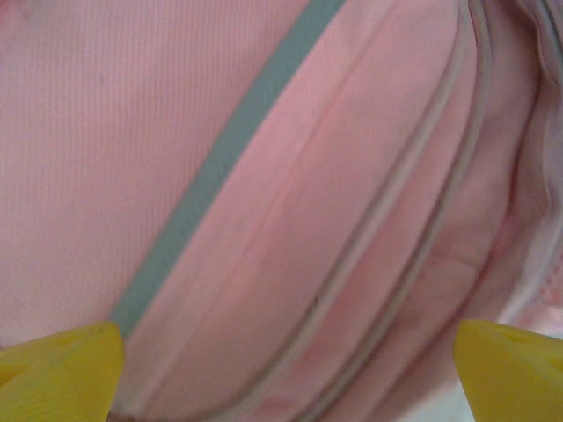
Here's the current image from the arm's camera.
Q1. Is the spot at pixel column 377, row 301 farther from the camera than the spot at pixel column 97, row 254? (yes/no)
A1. Yes

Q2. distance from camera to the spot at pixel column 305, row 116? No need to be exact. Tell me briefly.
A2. The camera is 12 cm from the spot at pixel column 305, row 116.

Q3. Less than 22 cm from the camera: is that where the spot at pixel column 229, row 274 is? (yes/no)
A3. Yes

